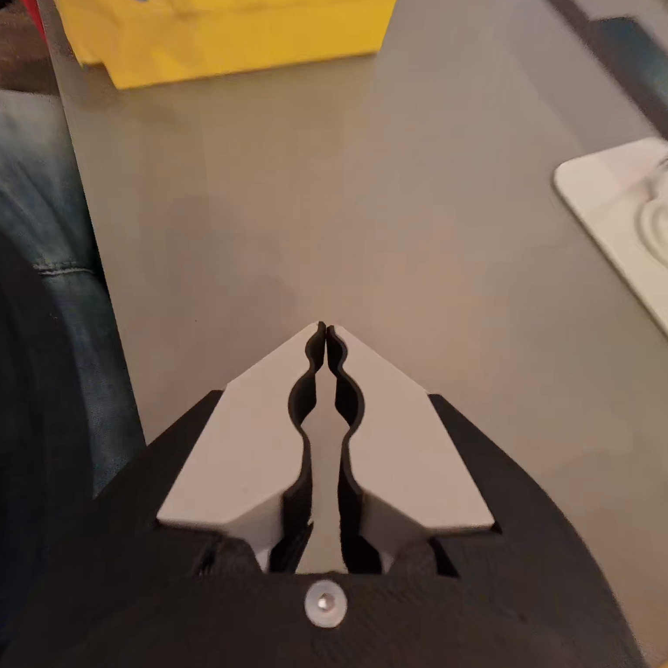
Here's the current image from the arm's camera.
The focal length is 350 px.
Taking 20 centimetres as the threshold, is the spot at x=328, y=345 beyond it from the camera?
no
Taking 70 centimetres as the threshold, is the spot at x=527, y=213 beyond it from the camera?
no
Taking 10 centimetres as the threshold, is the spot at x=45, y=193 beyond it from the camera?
yes
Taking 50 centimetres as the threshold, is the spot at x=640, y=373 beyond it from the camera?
no
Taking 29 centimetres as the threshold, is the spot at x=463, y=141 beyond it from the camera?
yes
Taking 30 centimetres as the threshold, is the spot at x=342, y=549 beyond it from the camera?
no
